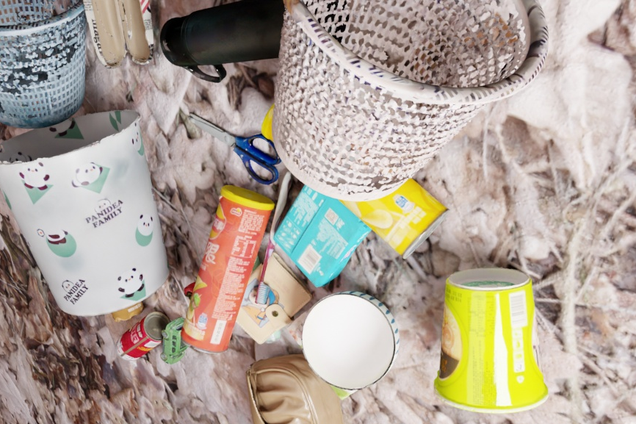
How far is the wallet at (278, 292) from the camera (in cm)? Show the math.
Edge pixels: (238, 326), (295, 276)
Real span across the line of sight ≈ 10.4 cm
Span in the image = √((295 − 238)² + (326 − 276)²) = 76 px
Focal length ≈ 670 px
Depth = focal length × real span / span in the image = 670 × 10.4 / 76 = 91.7 cm
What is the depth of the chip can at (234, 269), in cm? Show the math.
Edge pixels: (250, 190), (197, 350)
Real span across the line of sight ≈ 22.2 cm
Span in the image = √((250 − 197)² + (350 − 190)²) = 169 px
Depth = focal length × real span / span in the image = 670 × 22.2 / 169 = 88.0 cm
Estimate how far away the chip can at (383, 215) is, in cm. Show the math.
Edge pixels: (271, 107), (425, 240)
Real span across the line of sight ≈ 21.9 cm
Span in the image = √((425 − 271)² + (240 − 107)²) = 203 px
Depth = focal length × real span / span in the image = 670 × 21.9 / 203 = 72.3 cm
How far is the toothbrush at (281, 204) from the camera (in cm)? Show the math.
Edge pixels: (287, 172), (261, 305)
Real span across the line of sight ≈ 17.6 cm
Span in the image = √((287 − 261)² + (305 − 172)²) = 136 px
Depth = focal length × real span / span in the image = 670 × 17.6 / 136 = 86.7 cm
